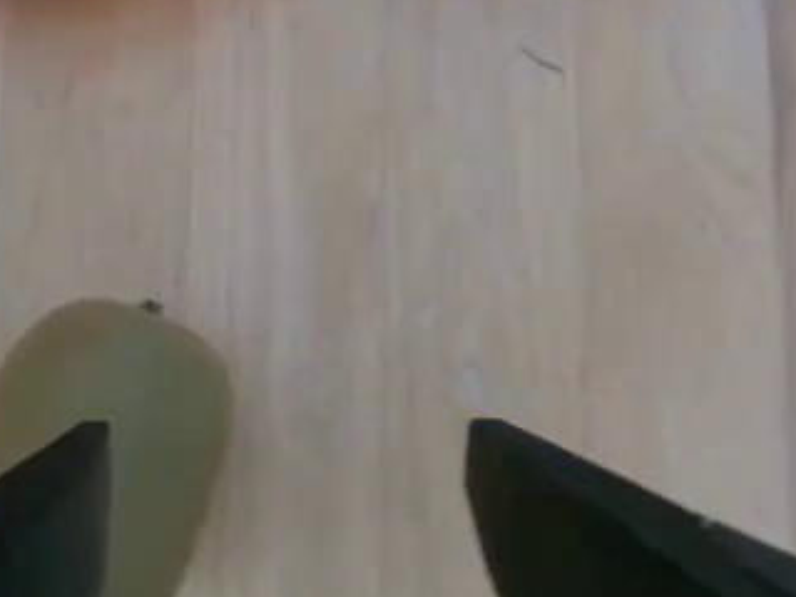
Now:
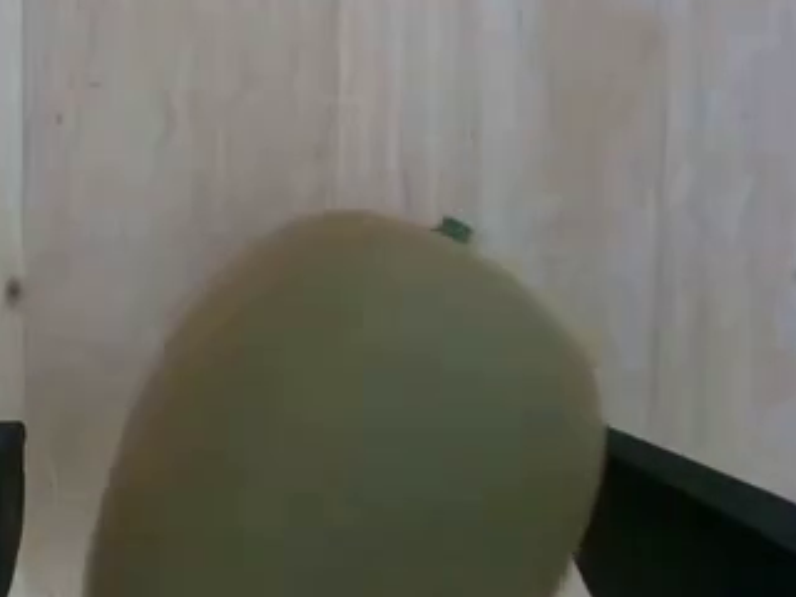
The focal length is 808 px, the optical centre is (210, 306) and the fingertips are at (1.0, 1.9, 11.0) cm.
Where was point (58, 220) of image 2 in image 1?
[8, 318]
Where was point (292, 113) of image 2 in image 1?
[160, 254]
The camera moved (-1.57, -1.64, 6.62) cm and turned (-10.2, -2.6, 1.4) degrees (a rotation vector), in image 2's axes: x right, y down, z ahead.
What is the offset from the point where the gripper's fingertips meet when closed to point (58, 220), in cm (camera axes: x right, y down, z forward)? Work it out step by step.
Same point in image 1: (8, 318)
Lens distortion: small
Corrected for the turn = (8, 318) rotated by (10.2, 2.6, -1.4) degrees = (43, 178)
Shift in y = 178 - 220 = -42 px
Pixels from centre = 178 - 306 = -128 px
Depth = (focal length * move down - pixels from centre * move ahead) / shift = (808 * (-1.64) - (-128) * 6.62) / (-42) = (-1325.12 - (-847.36)) / (-42) = -477.76 / (-42) = 11.4 cm
Right of the camera = (x - centre x) * depth / focal length = (58 - 210) * 11.4 / 808 = -2.1 cm
Down from the camera = (y - centre y) * depth / focal length = (220 - 306) * 11.4 / 808 = -1.2 cm
From the fingertips = (right, down, depth) - fingertips = (-2.1, -1.2, 11.4) - (1.0, 1.9, 11.0) = (-3.1, -3.1, 0.4) cm
Between the fingers? no
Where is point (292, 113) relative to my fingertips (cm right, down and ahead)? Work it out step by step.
Same point in image 1: (160, 254)
Lens distortion: small
Corrected for the turn = (160, 254) rotated by (10.2, 2.6, -1.4) degrees = (193, 107)
Shift in x = 193 - 292 = -99 px
Pixels from centre = 193 - 210 = -17 px
Depth = (focal length * move right - pixels from centre * move ahead) / shift = (808 * (-1.57) - (-17) * 6.62) / (-99) = (-1268.56 - (-112.54)) / (-99) = -1156.02 / (-99) = 11.7 cm
Right of the camera = (x - centre x) * depth / focal length = (292 - 210) * 11.7 / 808 = 1.2 cm
Down from the camera = (y - centre y) * depth / focal length = (113 - 306) * 11.7 / 808 = -2.8 cm
From the fingertips = (right, down, depth) - fingertips = (1.2, -2.8, 11.7) - (1.0, 1.9, 11.0) = (0.2, -4.7, 0.7) cm
Between the fingers? no
